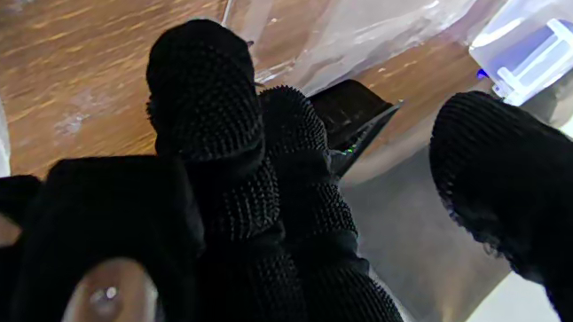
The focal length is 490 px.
Query: How much further away from here is the surface at column 538, row 70 than the surface at column 35, row 49? In cm, please. A rough figure will do. Digits only.
Result: 37
Query: Please tell me whether the surface at column 118, row 28 or the surface at column 523, row 192 is farther from the camera.
Result: surface at column 118, row 28
Query: Can you see whether the surface at column 121, row 105 or the surface at column 185, row 101 is farther from the camera?
Result: surface at column 121, row 105
Query: Determine whether the surface at column 350, row 91 is located at a distance greater than 20 cm from the camera. Answer yes or no.
Result: Yes
Query: distance the surface at column 185, row 101 and the surface at column 118, row 28
In cm, please. A rough figure will do. Digits only.
Result: 8
